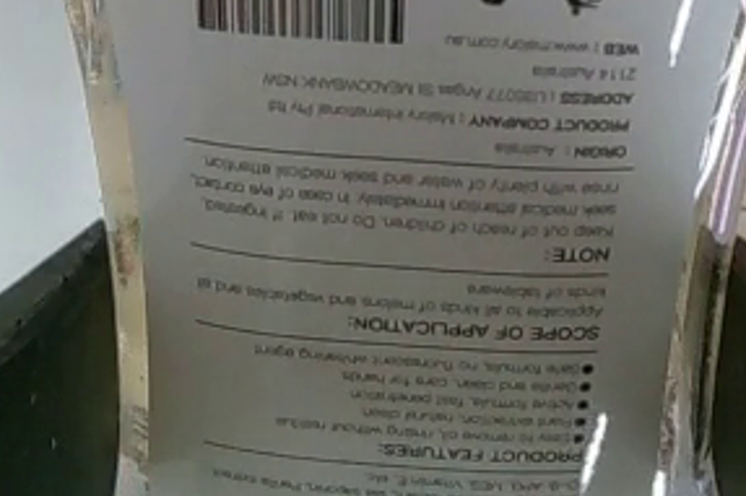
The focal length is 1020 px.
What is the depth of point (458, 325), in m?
0.103
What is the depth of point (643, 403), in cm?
11.0
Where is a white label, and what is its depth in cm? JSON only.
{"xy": [424, 9], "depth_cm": 9.3}
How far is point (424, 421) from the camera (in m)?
0.106
